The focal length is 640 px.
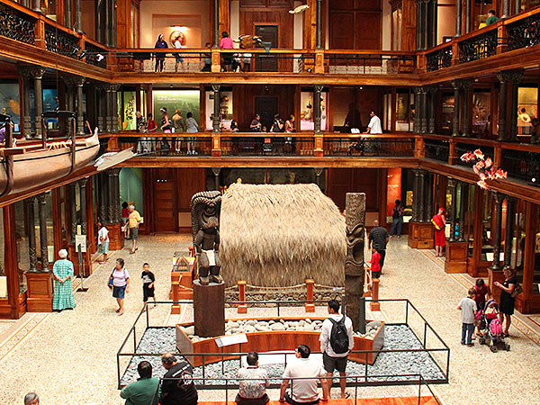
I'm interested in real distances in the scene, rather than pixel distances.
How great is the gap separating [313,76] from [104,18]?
7422 millimetres

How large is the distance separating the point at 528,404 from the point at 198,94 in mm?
18172

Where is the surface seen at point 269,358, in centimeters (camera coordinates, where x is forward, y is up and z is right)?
(1140, -277, -1)

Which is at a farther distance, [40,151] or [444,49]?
[444,49]

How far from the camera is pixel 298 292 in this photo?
15624mm

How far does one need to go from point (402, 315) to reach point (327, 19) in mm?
14506

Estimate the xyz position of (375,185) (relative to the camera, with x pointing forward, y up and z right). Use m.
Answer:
(25.74, 0.67, 4.23)

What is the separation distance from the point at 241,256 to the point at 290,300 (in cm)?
162

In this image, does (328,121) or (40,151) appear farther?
(328,121)

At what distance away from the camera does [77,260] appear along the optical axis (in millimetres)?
18602

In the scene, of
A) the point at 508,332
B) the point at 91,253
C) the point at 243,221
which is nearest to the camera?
the point at 508,332

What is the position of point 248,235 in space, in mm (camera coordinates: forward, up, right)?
(15423, -787, -507)

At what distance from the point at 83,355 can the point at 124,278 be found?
2585 millimetres

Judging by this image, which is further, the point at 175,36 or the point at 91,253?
the point at 175,36

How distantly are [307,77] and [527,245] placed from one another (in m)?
10.2

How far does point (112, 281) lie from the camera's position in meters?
14.7

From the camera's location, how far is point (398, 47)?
24509 mm

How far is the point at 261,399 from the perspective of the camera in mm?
8555

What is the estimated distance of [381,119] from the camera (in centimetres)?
2602

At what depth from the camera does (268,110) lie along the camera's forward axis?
25688 millimetres

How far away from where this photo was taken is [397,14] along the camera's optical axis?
2477 centimetres

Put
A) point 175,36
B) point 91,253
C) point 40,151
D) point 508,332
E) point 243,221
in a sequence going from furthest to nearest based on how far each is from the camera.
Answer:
point 175,36
point 91,253
point 243,221
point 508,332
point 40,151

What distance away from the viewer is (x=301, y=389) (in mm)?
9265
